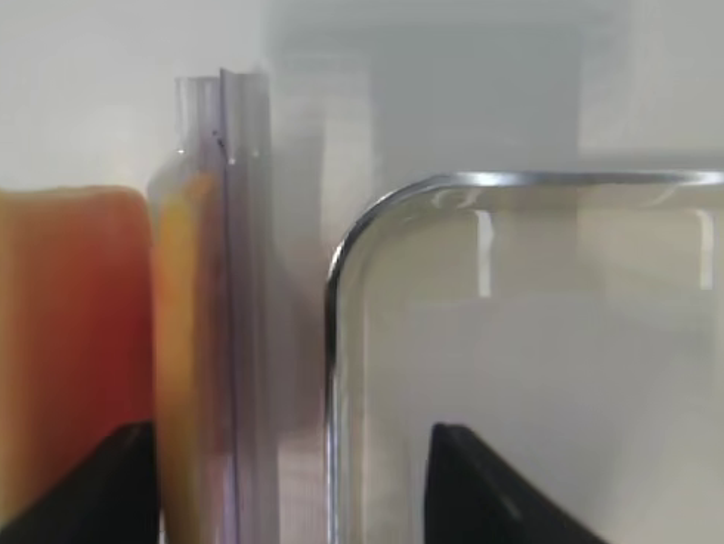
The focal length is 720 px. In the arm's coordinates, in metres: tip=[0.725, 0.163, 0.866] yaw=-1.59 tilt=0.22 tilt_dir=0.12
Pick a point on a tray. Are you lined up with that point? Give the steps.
Tray: at (562, 314)
Spot straight below the gripper: (296, 345)
Gap right in the image ~ 0.070 m
Gap up in the image ~ 0.009 m
Image right, in the arm's axes = (cos(yaw), sin(yaw)) = (cos(-1.59), sin(-1.59)) = (-0.019, -1.000)
Image up, in the arm's axes = (-sin(yaw), cos(yaw)) = (1.000, -0.019)
Move = gap right * image right + gap up * image up = 0.070 * (-0.019, -1.000) + 0.009 * (1.000, -0.019) = (0.008, -0.070) m
Target = tip + move = (0.725, 0.163) + (0.008, -0.070) = (0.733, 0.093) m
Distance to move = sqrt(0.008**2 + (-0.070)**2) = 0.070 m
Lined up (within 0.02 m)? 0.070 >= 0.02, so no
